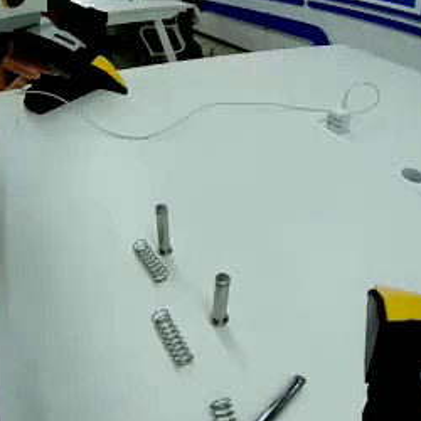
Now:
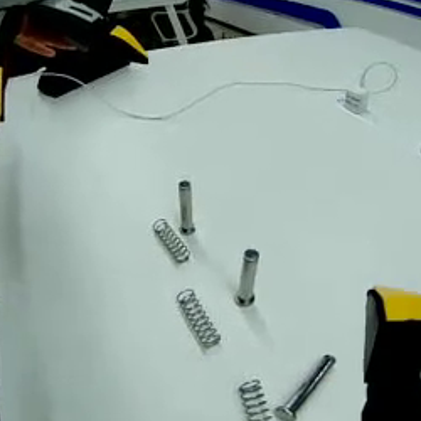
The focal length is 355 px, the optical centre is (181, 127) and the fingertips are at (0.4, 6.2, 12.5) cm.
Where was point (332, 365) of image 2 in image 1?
[302, 385]
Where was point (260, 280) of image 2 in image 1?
[234, 300]
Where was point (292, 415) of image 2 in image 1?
out of view
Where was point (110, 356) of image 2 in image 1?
[89, 370]
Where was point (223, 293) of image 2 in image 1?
[198, 313]
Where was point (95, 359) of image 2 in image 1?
[75, 373]
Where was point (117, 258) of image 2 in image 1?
[97, 276]
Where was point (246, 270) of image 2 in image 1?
[218, 293]
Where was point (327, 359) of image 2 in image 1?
[297, 379]
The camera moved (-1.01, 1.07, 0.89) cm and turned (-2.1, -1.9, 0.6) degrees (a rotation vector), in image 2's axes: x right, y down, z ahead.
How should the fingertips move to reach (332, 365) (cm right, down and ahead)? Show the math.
Match in image 1: (302, 385)
Lens distortion: too large to triangulate
Depth ≈ 19.6 cm
Right of the camera ≈ 10.8 cm
Down from the camera ≈ 17.1 cm
From the fingertips = (right, down, depth) − fingertips = (10.8, 17.1, 19.6) − (0.4, 6.2, 12.5) = (10.4, 10.9, 7.1) cm
Between the fingers? no
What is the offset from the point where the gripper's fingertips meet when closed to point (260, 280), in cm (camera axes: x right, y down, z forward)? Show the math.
Match in image 1: (234, 300)
Lens distortion: too large to triangulate
Depth ≈ 28.4 cm
Right of the camera ≈ 6.9 cm
Down from the camera ≈ 13.3 cm
From the fingertips = (right, down, depth) − fingertips = (6.9, 13.3, 28.4) − (0.4, 6.2, 12.5) = (6.5, 7.1, 15.9) cm
Between the fingers? no
